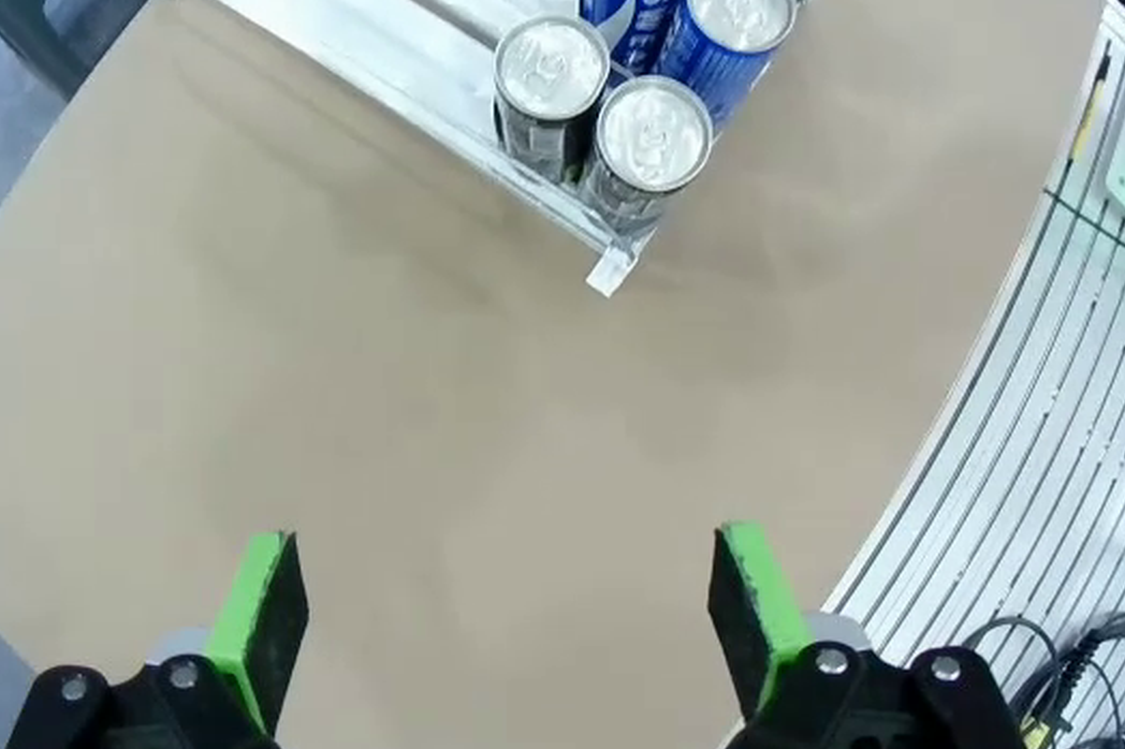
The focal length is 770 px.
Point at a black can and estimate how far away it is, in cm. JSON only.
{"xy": [552, 65], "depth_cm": 33.7}
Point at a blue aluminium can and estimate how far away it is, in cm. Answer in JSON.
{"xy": [737, 11], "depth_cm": 32.1}
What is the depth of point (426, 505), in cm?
43.9
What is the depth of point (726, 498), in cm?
43.8
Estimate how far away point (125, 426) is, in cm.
44.5
